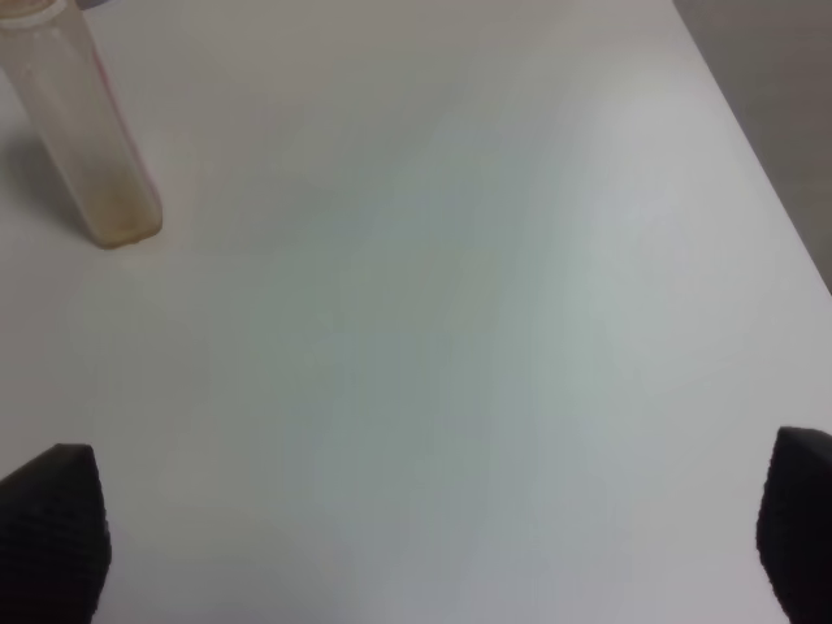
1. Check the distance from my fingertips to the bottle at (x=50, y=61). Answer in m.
~0.33 m
